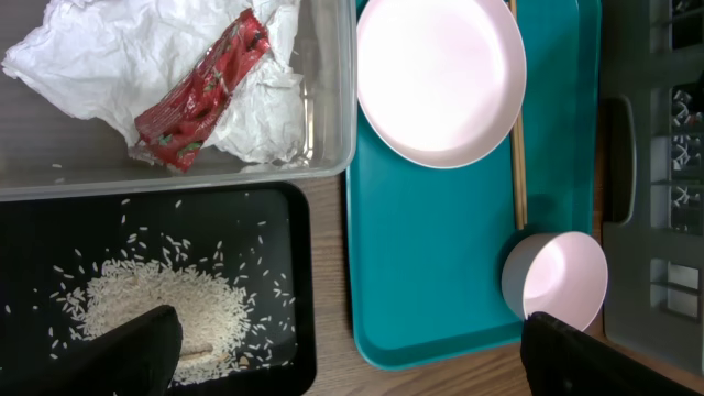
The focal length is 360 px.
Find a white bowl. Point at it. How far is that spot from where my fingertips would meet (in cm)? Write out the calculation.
Where the fingertips would meet: pixel (349, 325), depth ≈ 9.5 cm
White bowl: pixel (556, 271), depth ≈ 41.8 cm
Forward = object depth - fingertip depth = 41.8 - 9.5 = 32.3 cm
Right of the fingertips ≈ 23.9 cm
Down from the fingertips ≈ 5.1 cm
Distance = sqrt(forward^2 + right^2 + down^2) = sqrt(32.3^2 + 23.9^2 + 5.1^2) = 40.5 cm
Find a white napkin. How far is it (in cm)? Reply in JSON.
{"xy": [111, 51], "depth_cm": 25.4}
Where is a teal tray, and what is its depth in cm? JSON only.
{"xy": [433, 237], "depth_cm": 37.4}
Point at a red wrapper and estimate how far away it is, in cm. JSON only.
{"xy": [174, 125], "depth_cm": 24.2}
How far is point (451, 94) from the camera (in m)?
0.362
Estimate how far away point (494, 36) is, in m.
0.367
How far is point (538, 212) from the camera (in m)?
0.415
